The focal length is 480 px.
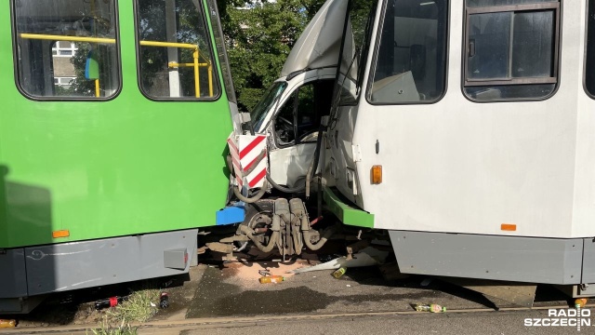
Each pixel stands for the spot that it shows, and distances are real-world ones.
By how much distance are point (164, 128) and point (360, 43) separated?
2292 millimetres

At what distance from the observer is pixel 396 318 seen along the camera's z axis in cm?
446

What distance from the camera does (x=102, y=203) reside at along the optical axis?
4.14 metres

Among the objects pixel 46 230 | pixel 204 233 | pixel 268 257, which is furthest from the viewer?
pixel 268 257

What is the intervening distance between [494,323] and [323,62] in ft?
13.5

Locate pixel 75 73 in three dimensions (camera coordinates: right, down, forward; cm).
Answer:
(-191, -81, 411)

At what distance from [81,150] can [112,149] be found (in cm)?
24

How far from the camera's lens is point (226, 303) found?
4863mm

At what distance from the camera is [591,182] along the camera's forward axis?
159 inches

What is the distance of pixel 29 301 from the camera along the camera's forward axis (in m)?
4.14

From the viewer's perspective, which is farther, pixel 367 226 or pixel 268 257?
pixel 268 257

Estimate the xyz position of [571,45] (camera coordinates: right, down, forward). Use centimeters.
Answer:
(231, -103, 401)

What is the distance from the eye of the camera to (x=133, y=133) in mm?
4203

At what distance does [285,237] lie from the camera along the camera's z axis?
17.9 feet

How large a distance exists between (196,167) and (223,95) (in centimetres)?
75

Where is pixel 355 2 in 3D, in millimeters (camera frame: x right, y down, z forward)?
(665, -1888, 5441)

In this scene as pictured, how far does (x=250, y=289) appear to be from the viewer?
5.20 m

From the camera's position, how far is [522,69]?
4.14 meters

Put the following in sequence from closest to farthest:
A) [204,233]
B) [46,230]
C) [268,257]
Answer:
1. [46,230]
2. [204,233]
3. [268,257]

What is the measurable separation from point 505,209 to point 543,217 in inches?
12.2

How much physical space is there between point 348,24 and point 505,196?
2.86 m

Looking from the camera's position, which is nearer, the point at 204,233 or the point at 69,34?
the point at 69,34
